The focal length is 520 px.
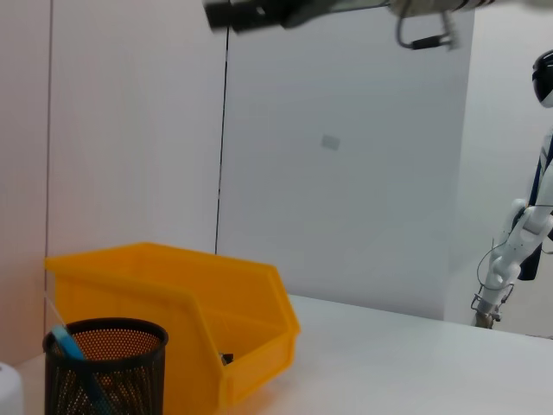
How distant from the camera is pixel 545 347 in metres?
0.726

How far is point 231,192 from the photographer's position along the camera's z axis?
93.4 centimetres

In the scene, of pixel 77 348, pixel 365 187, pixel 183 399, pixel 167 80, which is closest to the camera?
pixel 77 348

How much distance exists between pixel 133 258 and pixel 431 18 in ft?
1.842

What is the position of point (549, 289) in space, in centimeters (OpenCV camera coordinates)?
(119.2, 33.9, 227.3)

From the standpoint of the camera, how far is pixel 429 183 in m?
0.823

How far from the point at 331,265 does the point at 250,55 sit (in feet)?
1.254

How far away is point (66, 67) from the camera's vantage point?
1.880 ft

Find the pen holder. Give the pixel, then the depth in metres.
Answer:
(104, 373), 0.330 metres

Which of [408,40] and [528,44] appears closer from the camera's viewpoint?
[408,40]

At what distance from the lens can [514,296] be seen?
2323mm

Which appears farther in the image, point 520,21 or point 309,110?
point 520,21

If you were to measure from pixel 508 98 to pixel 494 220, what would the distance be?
1.720ft

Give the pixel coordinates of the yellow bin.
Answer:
[174,286]

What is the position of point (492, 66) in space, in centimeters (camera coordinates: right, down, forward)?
(93.3, -60.8, 224.6)

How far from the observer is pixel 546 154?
6.333ft

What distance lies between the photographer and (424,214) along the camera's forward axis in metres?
0.829

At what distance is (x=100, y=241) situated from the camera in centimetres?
65.5

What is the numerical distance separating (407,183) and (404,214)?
50 millimetres
